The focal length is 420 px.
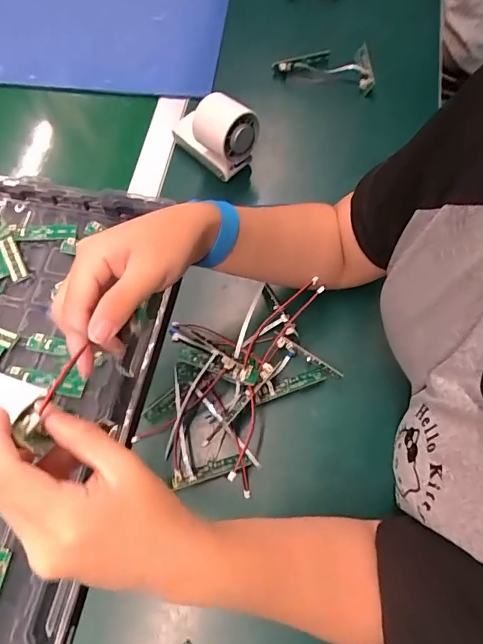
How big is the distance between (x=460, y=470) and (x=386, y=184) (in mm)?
224

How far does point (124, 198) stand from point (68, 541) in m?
0.38

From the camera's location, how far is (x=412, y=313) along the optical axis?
343 mm

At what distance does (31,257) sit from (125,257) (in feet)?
0.91

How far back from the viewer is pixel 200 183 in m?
0.54

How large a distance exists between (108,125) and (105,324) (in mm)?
573

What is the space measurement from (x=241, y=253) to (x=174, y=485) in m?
0.23

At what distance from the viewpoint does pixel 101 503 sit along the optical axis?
193 millimetres

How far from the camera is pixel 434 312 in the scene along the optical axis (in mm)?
324

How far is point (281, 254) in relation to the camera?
0.37 meters

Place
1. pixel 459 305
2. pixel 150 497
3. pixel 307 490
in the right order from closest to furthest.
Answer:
pixel 150 497 < pixel 459 305 < pixel 307 490

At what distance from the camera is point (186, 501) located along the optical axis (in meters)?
0.39

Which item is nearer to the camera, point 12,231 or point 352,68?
point 12,231

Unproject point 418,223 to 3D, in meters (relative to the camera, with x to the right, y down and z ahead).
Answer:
(0.138, -0.077, 0.326)

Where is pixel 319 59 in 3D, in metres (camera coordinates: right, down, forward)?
(0.113, -0.381, 0.607)

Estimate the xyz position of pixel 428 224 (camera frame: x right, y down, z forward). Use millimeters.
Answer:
(141, -74, 317)

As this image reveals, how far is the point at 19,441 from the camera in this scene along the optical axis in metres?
0.19

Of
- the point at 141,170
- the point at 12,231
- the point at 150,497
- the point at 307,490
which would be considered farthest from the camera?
the point at 141,170

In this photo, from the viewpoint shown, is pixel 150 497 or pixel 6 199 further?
pixel 6 199

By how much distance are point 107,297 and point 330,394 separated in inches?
10.30

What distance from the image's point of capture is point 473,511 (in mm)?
250

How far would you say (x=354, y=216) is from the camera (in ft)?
1.24

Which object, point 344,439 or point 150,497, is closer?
point 150,497
